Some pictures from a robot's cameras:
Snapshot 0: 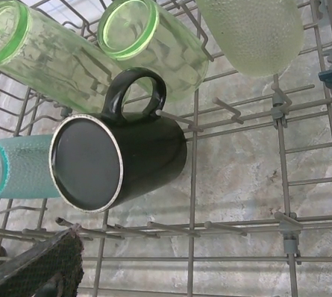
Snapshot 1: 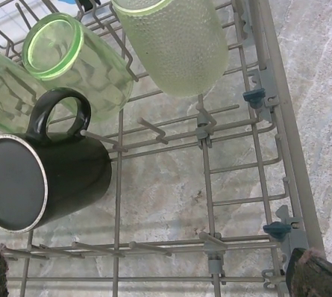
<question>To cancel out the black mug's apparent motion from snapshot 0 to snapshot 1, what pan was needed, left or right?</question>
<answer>Left.</answer>
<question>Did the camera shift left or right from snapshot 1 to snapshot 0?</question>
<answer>Left.</answer>
